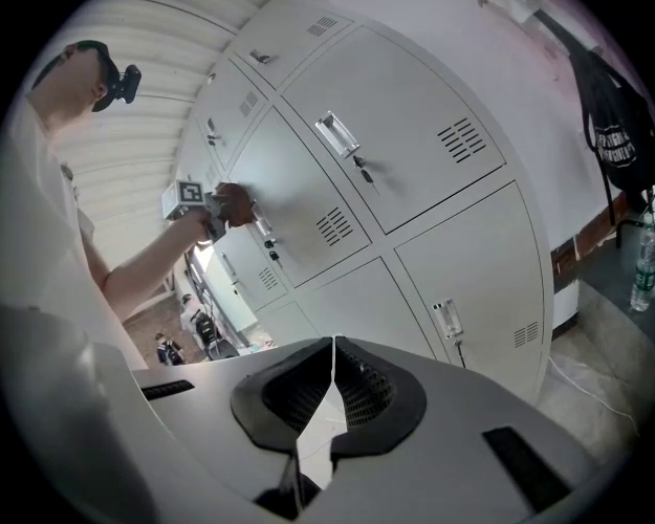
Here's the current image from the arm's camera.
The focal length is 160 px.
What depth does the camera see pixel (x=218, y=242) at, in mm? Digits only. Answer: 568
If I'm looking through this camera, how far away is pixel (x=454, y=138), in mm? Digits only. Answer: 176
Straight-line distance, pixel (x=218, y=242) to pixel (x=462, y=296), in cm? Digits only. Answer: 79.0
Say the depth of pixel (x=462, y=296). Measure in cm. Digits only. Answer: 25.4
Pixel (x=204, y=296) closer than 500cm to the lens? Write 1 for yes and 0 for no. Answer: 1
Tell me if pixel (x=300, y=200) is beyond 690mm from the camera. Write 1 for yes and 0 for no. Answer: 0
